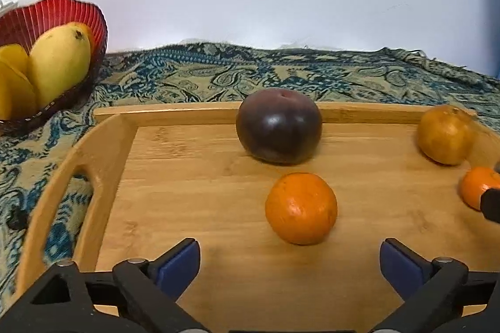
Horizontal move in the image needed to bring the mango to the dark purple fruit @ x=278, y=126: right.
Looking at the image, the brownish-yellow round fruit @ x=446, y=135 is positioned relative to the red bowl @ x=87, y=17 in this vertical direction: down.
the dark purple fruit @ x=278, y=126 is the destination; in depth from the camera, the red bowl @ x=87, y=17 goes closer
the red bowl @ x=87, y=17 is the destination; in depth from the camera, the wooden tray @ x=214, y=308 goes farther
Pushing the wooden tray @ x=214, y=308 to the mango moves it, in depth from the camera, farther
